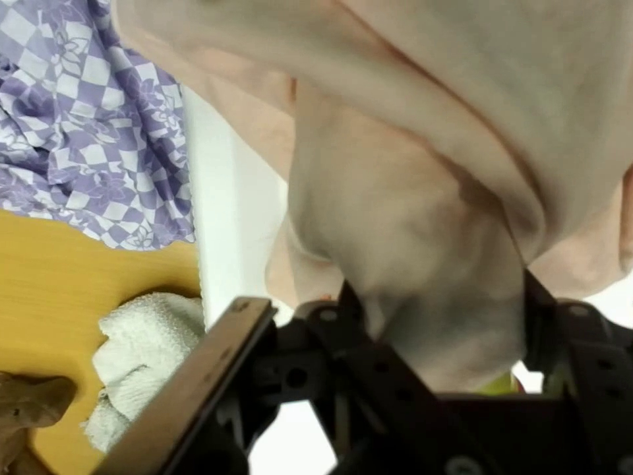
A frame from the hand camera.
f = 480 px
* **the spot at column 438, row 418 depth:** 7.7 cm
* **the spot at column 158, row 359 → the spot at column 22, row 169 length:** 18.7 cm
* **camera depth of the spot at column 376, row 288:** 13.6 cm
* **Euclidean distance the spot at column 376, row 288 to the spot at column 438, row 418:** 6.0 cm
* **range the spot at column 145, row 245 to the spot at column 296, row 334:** 32.2 cm
